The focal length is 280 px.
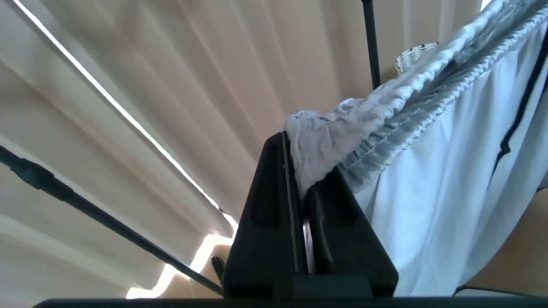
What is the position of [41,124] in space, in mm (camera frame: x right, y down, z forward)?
(-594, -73, 716)

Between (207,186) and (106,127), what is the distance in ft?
1.364

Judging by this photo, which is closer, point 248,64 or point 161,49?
point 161,49

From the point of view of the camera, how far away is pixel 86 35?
654 millimetres

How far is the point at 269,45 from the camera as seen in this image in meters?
0.901

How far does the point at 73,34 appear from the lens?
0.638 metres

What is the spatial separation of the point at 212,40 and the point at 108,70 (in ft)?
0.953

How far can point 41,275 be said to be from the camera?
97.1 centimetres

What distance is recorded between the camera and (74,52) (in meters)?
0.657

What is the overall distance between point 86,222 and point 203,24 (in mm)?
757

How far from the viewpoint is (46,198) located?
2.733ft

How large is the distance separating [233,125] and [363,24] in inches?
23.38

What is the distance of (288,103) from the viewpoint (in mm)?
1063

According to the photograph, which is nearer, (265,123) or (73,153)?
(73,153)

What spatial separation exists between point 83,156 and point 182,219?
471mm

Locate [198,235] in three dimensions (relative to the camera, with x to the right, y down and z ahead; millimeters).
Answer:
(-336, 366, 1251)

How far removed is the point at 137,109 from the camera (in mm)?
798

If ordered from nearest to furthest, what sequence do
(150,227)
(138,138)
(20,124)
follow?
(20,124), (138,138), (150,227)

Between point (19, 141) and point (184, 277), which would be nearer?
point (19, 141)

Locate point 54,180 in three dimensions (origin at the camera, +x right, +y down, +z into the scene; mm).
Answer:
(-390, 49, 498)

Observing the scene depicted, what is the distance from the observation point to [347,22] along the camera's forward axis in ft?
3.210

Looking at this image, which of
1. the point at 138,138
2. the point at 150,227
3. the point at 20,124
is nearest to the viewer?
the point at 20,124

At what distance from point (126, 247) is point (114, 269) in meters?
0.118
